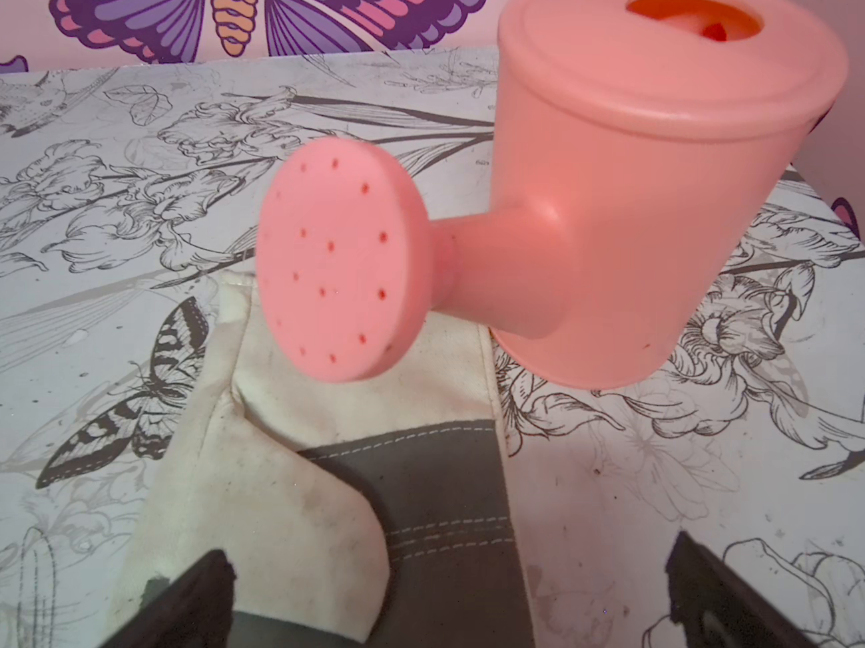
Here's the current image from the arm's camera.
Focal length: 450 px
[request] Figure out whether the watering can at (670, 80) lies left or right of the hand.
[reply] right
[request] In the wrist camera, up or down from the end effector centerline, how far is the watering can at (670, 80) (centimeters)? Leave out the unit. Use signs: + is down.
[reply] -8.7
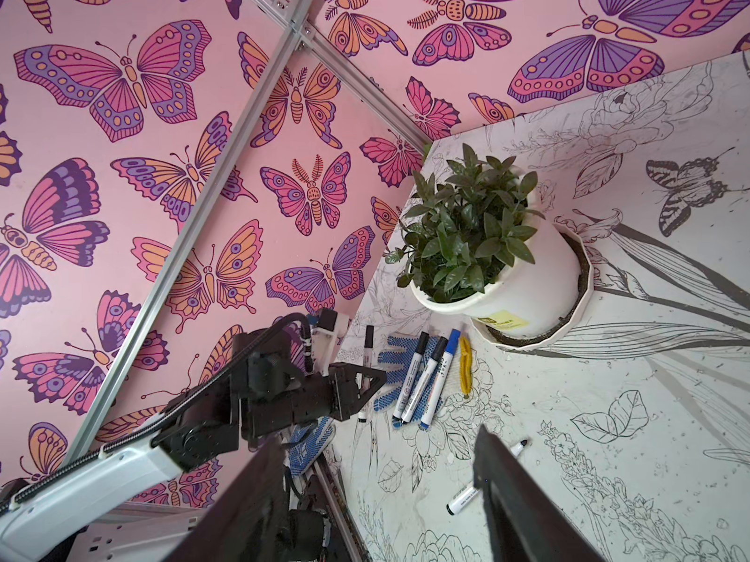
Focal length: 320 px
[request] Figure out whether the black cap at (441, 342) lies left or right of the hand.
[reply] right
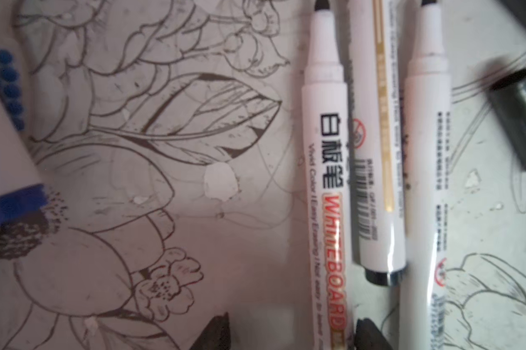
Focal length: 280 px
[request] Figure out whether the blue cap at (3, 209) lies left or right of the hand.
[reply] left
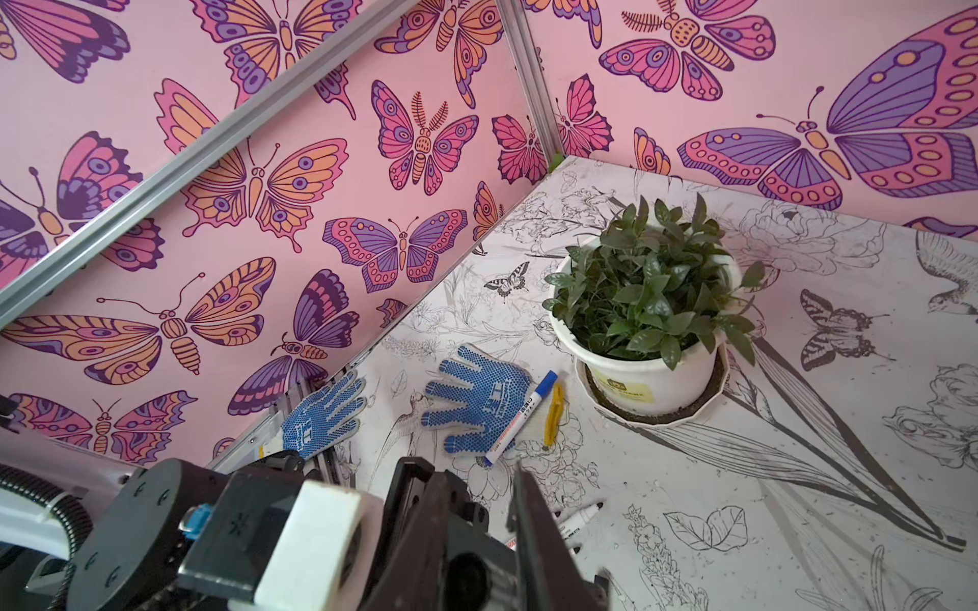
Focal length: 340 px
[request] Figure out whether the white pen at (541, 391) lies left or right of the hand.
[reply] right
